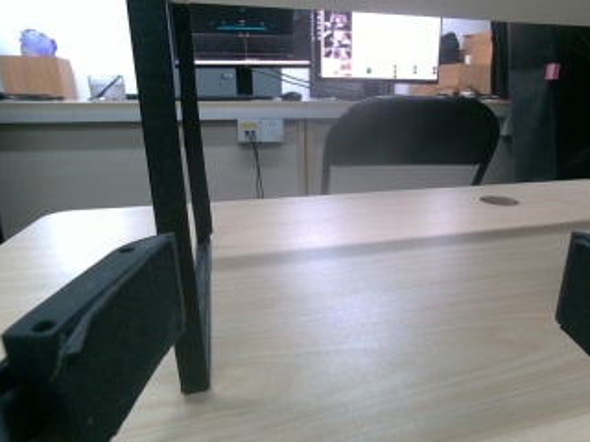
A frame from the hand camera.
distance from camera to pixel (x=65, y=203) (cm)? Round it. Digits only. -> 146
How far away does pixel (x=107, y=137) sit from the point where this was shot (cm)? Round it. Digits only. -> 143
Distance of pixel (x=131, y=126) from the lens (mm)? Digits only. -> 1430
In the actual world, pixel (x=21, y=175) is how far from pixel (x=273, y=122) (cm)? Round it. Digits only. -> 87
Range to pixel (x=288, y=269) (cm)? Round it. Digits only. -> 32
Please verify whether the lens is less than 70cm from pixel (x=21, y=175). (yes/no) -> No.
